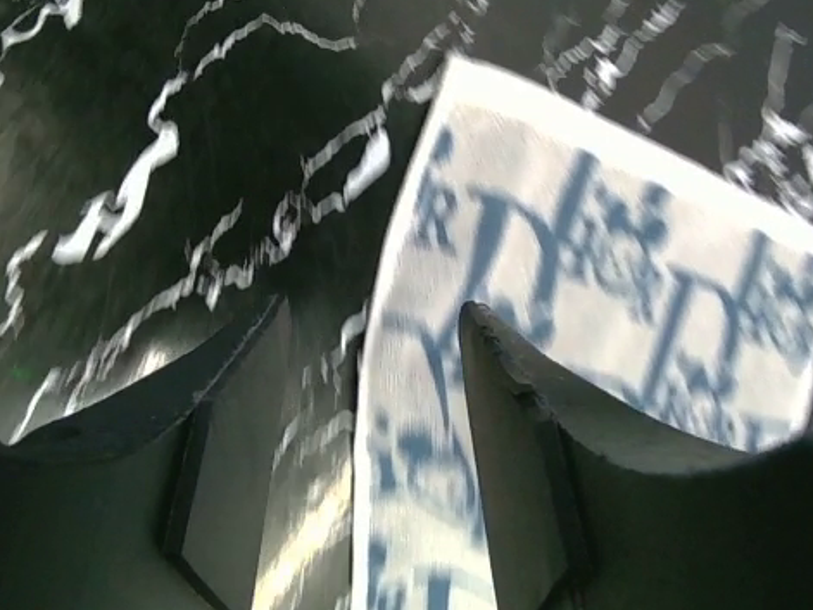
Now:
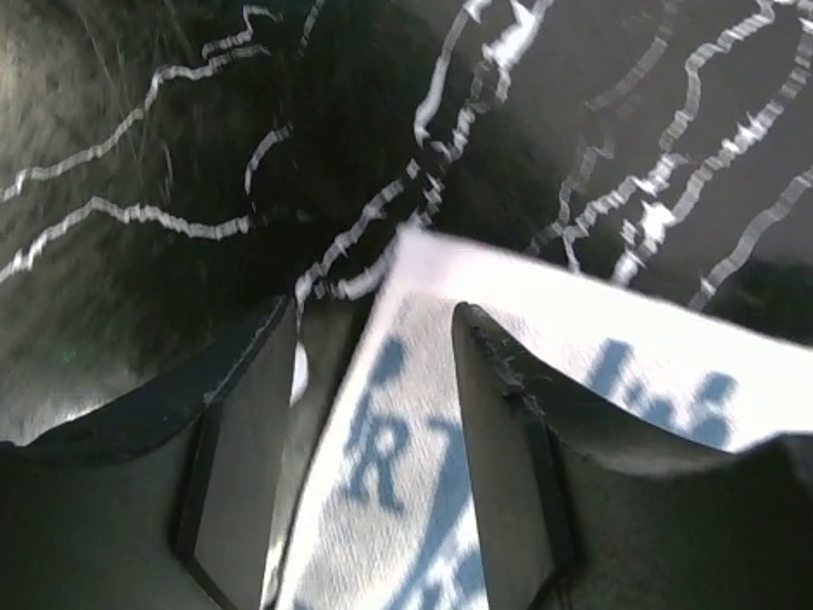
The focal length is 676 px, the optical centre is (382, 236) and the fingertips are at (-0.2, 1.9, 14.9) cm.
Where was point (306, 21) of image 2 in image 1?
out of view
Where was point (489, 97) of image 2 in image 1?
out of view
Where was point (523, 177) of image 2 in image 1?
[522, 30]
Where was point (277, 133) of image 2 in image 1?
out of view
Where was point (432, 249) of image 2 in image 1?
[468, 71]
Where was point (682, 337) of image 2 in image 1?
[631, 155]
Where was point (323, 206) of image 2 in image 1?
[400, 35]
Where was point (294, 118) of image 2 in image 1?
out of view
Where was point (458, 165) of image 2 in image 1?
[483, 19]
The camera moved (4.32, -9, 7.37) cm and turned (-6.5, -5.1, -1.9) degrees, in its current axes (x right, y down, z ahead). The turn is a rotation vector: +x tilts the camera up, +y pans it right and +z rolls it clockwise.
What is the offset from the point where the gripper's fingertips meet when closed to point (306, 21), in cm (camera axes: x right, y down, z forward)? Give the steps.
Match in image 1: out of view, so can't triangulate
Depth by eye ≈ 14.3 cm
Right of the camera = (x - centre x) · depth / focal length = (306 - 382) · 14.3 / 676 = -1.6 cm
Down from the camera = (y - centre y) · depth / focal length = (21 - 236) · 14.3 / 676 = -4.5 cm
From the fingertips = (right, down, depth) - fingertips = (-1.6, -4.5, 14.3) - (-0.2, 1.9, 14.9) = (-1.4, -6.4, -0.6) cm
Between the fingers? no
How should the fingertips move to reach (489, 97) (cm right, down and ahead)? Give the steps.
Match in image 1: out of view, so can't triangulate
Depth by eye ≈ 16.0 cm
Right of the camera = (x - centre x) · depth / focal length = (489 - 382) · 16.0 / 676 = 2.5 cm
Down from the camera = (y - centre y) · depth / focal length = (97 - 236) · 16.0 / 676 = -3.3 cm
From the fingertips = (right, down, depth) - fingertips = (2.5, -3.3, 16.0) - (-0.2, 1.9, 14.9) = (2.7, -5.2, 1.1) cm
Between the fingers? no
